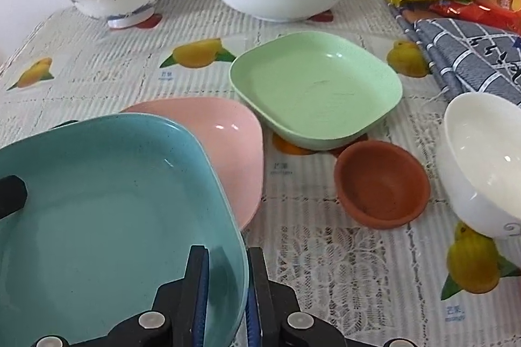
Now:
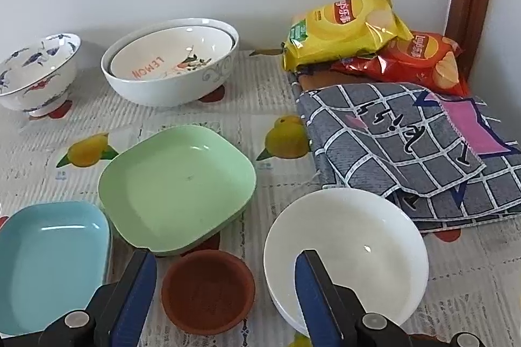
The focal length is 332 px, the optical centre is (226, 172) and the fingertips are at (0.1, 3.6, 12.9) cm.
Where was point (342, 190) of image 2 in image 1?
[489, 96]
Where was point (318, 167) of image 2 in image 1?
[445, 84]
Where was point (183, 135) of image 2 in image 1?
[311, 42]
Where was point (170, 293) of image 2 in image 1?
[343, 181]
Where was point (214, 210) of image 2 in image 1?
[358, 112]
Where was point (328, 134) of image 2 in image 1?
[456, 54]
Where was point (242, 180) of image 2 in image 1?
[384, 86]
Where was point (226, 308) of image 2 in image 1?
[402, 199]
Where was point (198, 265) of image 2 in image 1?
[369, 153]
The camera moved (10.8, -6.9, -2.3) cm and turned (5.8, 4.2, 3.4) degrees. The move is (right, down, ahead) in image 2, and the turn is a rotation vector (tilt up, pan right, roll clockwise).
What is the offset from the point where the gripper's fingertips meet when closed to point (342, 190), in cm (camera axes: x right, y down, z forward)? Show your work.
Match in image 1: (489, 96)
Lens distortion: too large to triangulate
Depth: about 25.3 cm
Right of the camera: about 9.3 cm
Down from the camera: about 1.4 cm
From the fingertips = (right, down, depth) - fingertips = (9.3, 1.4, 25.3) - (0.1, 3.6, 12.9) = (9.2, -2.2, 12.4) cm
Is that point where the fingertips would close? no
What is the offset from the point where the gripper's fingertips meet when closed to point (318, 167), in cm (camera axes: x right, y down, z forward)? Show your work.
Match in image 1: (445, 84)
Lens distortion: too large to triangulate
Depth: about 33.2 cm
Right of the camera: about 9.5 cm
Down from the camera: about -0.6 cm
From the fingertips = (right, down, depth) - fingertips = (9.5, -0.6, 33.2) - (0.1, 3.6, 12.9) = (9.4, -4.2, 20.3) cm
Is that point where the fingertips would close? no
